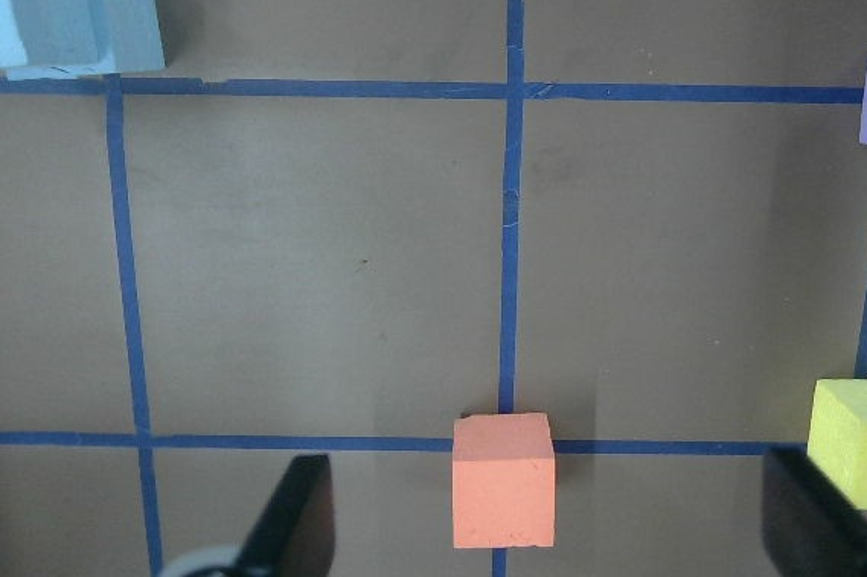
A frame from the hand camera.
The true width of the block near [503, 451] is 6 cm.
